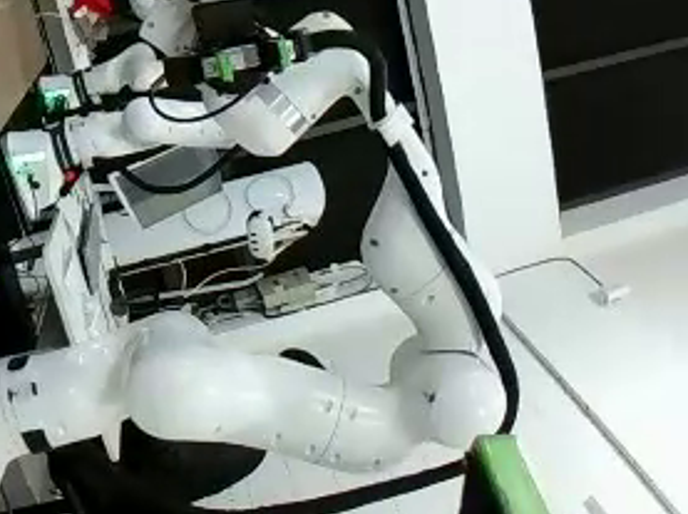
(1) Depth reading at the point at <671, 6> in cm? Number only.
Solution: 495
(2) How far off is the point at <420, 187> from whoever took this picture in cm? Number only.
Solution: 99
(3) How far does the point at <634, 58> lie from the point of view of this shot in cm? Number only.
Solution: 501
(4) How far away from the viewer does the point at <594, 23> sit in cm? Number only.
Solution: 489
(5) Camera-to-point at <647, 58> range in cm? Number only.
Solution: 502
(6) What distance is the point at <80, 224> from the camera at in cm? Number only.
Solution: 239
(7) Where along the depth axis is the point at <669, 261>, counting from the camera in cm? Number only.
Solution: 455
